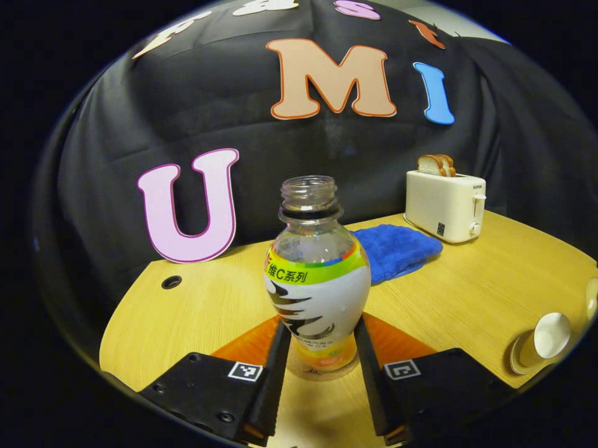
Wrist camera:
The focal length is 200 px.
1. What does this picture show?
A gripper with black and orange jaws is around an open plastic bottle at a wooden table, with a toaster, a blue cloth and a cup nearby and large letters on a black curtain behind.
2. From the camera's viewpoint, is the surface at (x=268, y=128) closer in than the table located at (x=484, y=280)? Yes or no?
no
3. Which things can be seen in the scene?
A plastic bottle, a toaster with bread, a blue cloth, a paper-like cup, a wooden table, a black curtain, cut-out letters and gripper jaws are in view.
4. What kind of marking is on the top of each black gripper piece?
Each one has a small black-and-white square marker.
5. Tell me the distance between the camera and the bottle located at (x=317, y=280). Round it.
approximately 3 inches
